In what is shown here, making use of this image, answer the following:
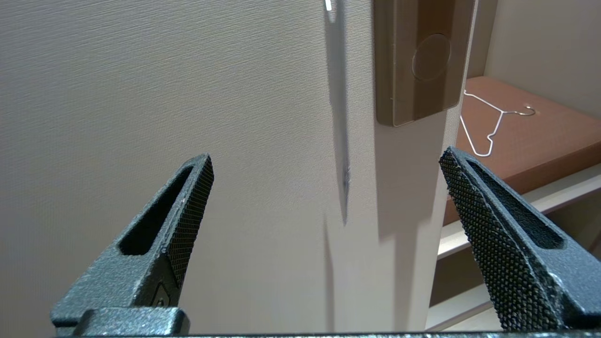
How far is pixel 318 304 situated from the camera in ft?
1.405

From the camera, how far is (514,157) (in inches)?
28.72

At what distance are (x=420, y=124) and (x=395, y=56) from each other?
3.63 inches

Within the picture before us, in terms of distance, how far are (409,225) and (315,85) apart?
23.7 centimetres

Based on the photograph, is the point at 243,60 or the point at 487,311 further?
the point at 487,311

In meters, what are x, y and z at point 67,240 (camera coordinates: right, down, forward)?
(-0.188, 0.054, 0.246)

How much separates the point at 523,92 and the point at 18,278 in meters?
1.193

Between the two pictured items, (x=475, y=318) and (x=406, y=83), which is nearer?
(x=406, y=83)

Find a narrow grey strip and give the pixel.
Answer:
(339, 118)

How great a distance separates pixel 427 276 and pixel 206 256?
1.209 feet

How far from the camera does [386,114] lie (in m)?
0.258

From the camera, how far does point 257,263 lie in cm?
33.6

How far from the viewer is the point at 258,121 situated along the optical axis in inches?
9.60

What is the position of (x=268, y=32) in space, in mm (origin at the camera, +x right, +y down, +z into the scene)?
(-22, -96, 209)

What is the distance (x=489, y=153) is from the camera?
75.2 cm

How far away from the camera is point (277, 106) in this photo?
24.2cm

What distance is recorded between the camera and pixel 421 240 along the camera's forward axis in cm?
42.4
